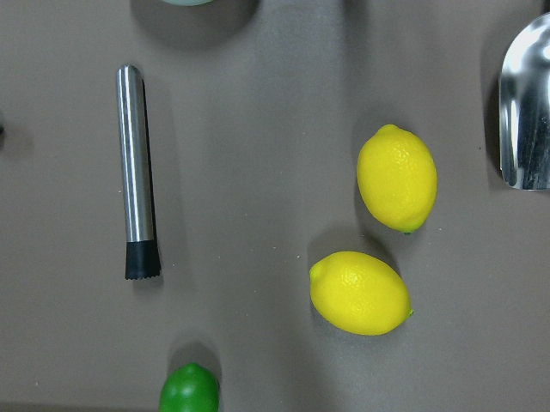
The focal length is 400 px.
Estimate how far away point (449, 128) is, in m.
0.370
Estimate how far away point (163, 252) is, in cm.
39.5
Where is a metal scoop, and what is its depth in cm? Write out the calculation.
Location: (524, 85)
Opposite edges: (524, 28), (524, 189)
Apparent span = 189 - 28 = 161 px
True span: about 13.7 cm
Depth = focal length * true span / apparent span = 400 * 13.7 / 161 = 34.0 cm
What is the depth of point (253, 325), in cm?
38.5
